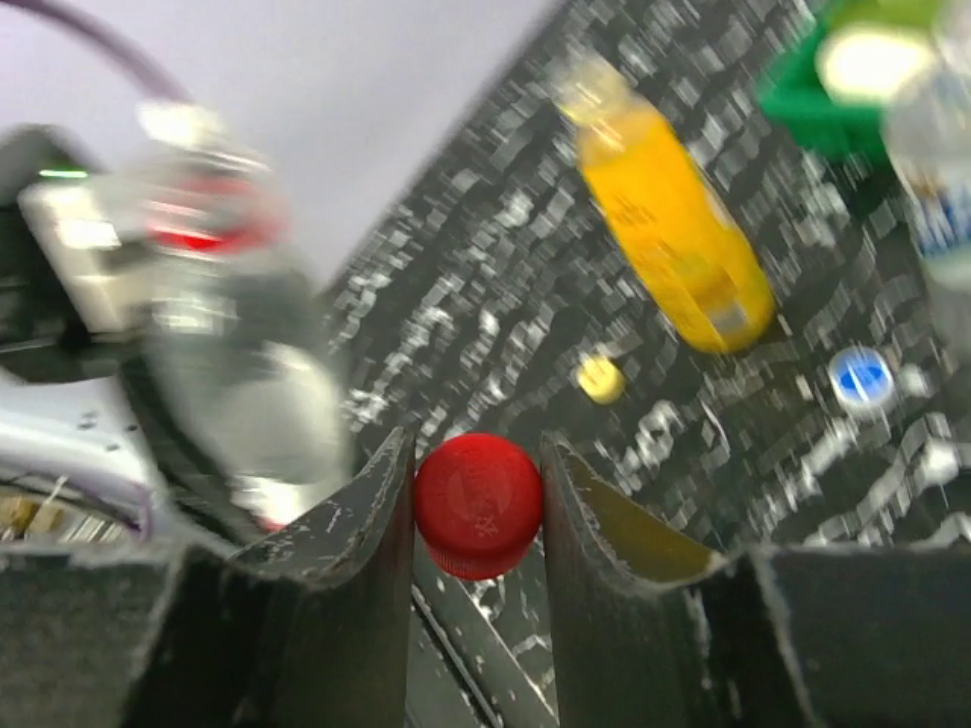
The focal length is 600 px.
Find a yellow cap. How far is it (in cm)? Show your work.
Location: (598, 378)
Edges: (586, 393), (614, 365)
Span in pixels = √((614 - 586)² + (393 - 365)²) = 40 px
Real span ≈ 3.0 cm
Distance = focal length · real span / span in pixels = 600 · 3.0 / 40 = 45.0 cm
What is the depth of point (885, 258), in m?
0.375
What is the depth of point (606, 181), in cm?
31.0
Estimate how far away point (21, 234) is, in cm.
24.7
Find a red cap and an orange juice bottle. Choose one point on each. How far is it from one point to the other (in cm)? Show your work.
Red cap: pixel (477, 486), depth ≈ 13.1 cm
Orange juice bottle: pixel (695, 264), depth ≈ 34.1 cm
Difference across the image ≈ 14.8 cm
Depth difference = 34.1 - 13.1 = 21.0 cm
Distance = √(difference across the image² + depth difference²) = √(14.8² + 21.0²) = 25.7 cm
